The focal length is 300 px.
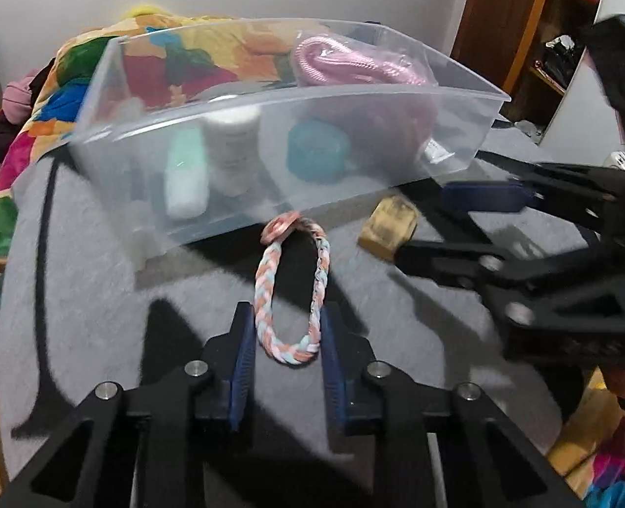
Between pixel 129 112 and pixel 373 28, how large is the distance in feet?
0.783

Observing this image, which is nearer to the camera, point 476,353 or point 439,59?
point 476,353

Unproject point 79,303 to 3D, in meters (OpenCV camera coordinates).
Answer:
(-0.110, 0.026, 0.111)

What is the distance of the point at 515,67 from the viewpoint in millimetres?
947

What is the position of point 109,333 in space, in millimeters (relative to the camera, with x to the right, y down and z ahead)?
(-88, 37, 108)

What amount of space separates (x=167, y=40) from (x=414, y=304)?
243 mm

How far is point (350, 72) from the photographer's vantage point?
15.7 cm

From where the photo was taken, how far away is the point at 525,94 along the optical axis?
3.603ft

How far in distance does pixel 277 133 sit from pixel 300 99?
17mm

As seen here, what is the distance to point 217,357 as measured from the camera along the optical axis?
0.084 metres

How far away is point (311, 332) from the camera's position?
12.3 centimetres

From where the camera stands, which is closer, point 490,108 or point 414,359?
point 414,359

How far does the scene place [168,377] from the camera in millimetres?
71

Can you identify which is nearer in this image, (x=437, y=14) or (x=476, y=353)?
(x=476, y=353)

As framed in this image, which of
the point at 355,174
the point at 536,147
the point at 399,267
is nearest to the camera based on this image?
the point at 399,267

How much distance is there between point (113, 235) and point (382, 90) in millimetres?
153

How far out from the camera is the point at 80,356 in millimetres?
98

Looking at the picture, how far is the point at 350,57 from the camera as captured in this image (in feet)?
0.511

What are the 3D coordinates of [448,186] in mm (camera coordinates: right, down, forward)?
(82, -39, 165)

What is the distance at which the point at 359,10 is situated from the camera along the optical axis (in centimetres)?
142.4

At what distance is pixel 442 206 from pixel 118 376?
195mm

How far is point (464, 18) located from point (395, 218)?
2.505 metres

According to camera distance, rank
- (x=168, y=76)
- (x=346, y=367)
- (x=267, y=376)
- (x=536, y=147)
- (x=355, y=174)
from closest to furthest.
(x=346, y=367), (x=267, y=376), (x=355, y=174), (x=168, y=76), (x=536, y=147)
